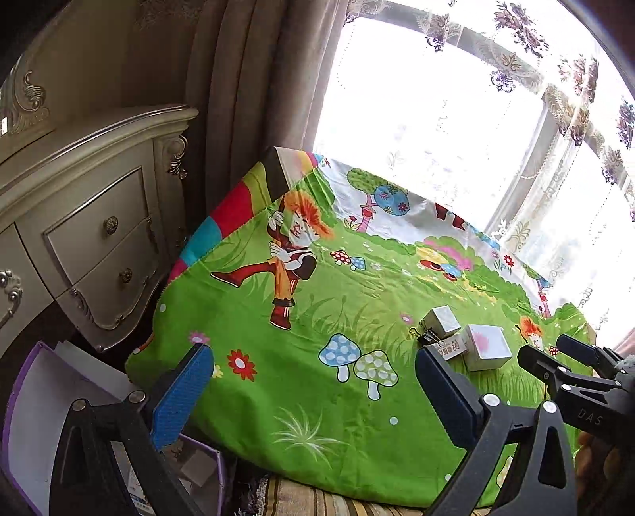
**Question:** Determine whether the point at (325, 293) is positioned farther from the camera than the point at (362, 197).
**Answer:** Nope

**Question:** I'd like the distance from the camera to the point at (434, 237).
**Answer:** I'd estimate 55.9 cm.

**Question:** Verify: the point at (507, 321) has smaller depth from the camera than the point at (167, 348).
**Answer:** Nope

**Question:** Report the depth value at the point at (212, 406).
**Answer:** It's about 19.2 cm away.

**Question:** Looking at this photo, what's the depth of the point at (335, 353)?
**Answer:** About 28.1 cm.

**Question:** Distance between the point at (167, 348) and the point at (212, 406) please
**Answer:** Looks like 7.3 cm.

